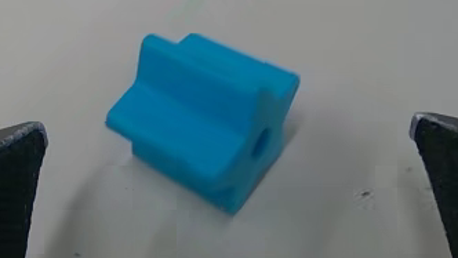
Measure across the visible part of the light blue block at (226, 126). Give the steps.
Physical size ~ 3.7 cm
Endpoints: (133, 82), (280, 152)
Size in the image = sqrt((280 - 133)**2 + (152 - 82)**2) = 163 px
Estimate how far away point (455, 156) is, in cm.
8.8
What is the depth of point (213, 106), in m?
0.109
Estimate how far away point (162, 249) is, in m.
0.115
